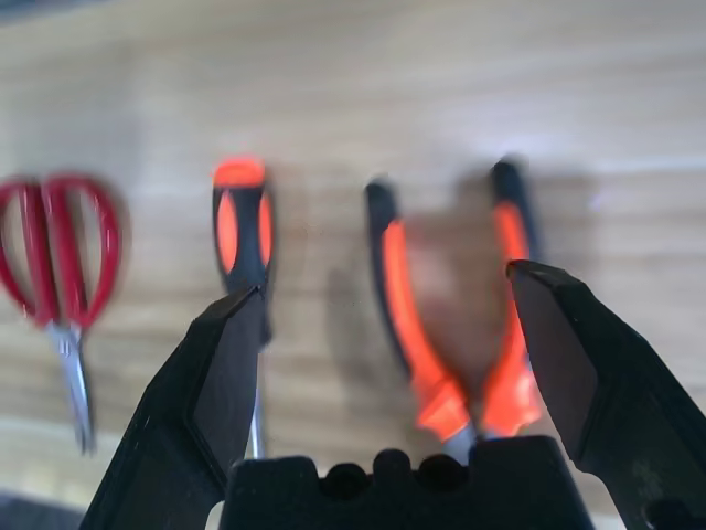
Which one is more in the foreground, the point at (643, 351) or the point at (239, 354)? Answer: the point at (643, 351)
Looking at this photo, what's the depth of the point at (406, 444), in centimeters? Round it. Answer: about 19 cm
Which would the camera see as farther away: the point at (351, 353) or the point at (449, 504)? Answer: the point at (351, 353)
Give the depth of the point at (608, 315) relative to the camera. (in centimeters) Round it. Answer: about 9 cm
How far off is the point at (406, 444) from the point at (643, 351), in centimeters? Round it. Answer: about 13 cm
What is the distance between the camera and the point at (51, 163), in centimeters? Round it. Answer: about 25 cm
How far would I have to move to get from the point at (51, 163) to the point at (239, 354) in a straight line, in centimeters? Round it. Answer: about 22 cm
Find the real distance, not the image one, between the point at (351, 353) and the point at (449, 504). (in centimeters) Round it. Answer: about 15 cm
